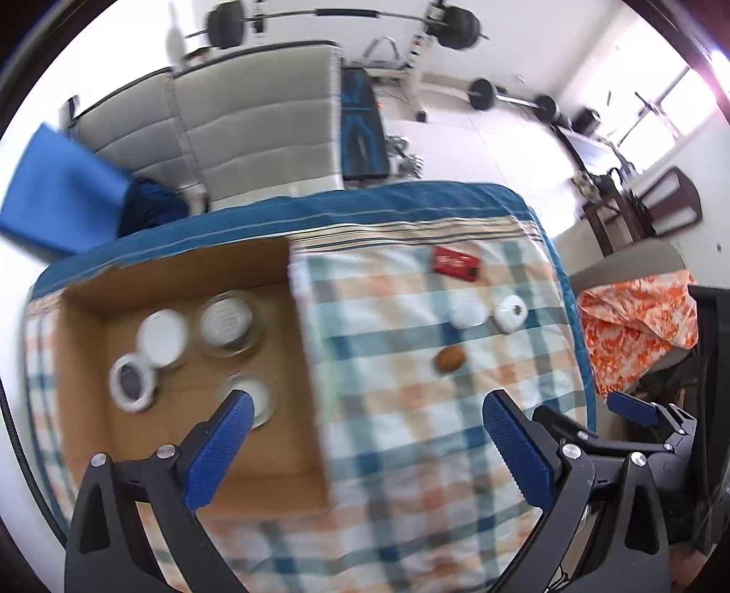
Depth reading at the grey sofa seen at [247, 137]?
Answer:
about 546 millimeters
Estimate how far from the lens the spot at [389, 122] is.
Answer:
about 1413 millimeters
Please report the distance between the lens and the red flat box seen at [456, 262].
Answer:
about 370 millimeters
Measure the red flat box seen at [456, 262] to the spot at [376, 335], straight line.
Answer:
about 150 millimeters
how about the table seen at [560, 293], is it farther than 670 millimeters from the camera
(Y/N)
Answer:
N
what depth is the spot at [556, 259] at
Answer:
about 383 millimeters
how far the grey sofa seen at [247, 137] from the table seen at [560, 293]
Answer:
about 741 millimeters
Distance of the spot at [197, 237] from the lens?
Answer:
about 331 millimeters
